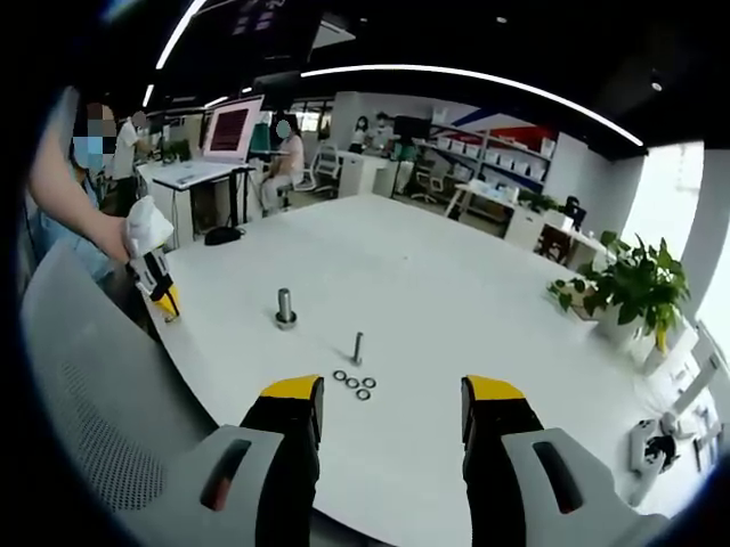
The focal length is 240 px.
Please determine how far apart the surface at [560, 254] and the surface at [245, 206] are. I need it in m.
4.33 m.
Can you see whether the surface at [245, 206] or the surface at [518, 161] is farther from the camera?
The surface at [518, 161].
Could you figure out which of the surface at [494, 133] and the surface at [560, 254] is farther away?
The surface at [494, 133].
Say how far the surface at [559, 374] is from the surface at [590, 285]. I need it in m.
0.36 m.
